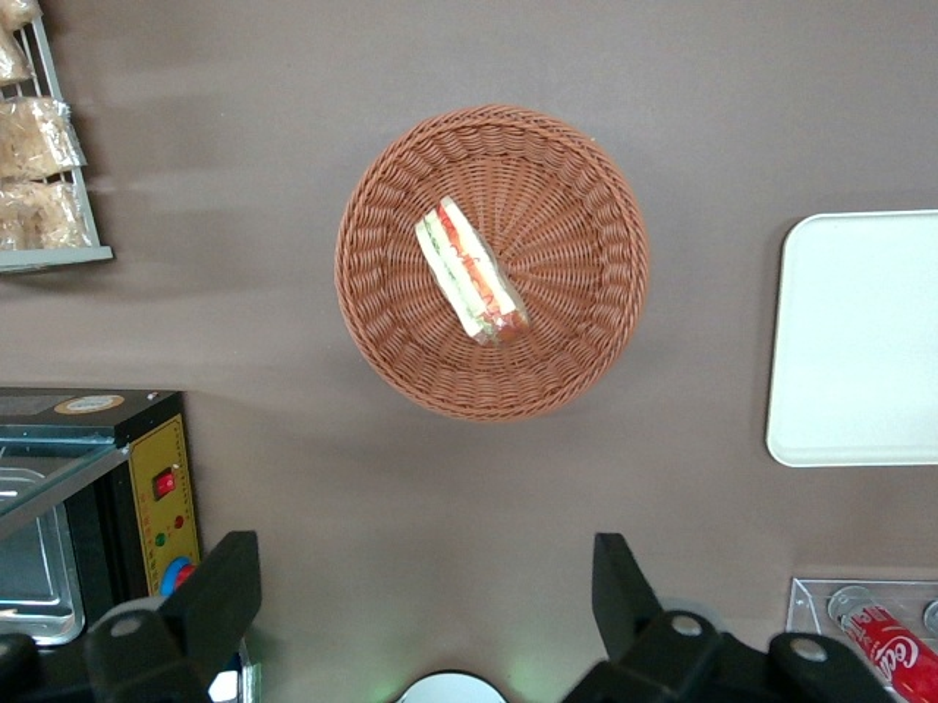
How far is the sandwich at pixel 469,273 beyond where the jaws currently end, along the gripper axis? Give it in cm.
Roughly 33.7 cm.
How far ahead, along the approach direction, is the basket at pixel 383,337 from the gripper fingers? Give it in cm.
Roughly 41.3 cm.
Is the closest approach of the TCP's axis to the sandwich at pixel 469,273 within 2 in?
No.
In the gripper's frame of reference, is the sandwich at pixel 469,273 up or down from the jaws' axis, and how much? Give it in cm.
Up 7.1 cm.
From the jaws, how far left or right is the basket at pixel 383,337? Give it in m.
Left 0.075 m.
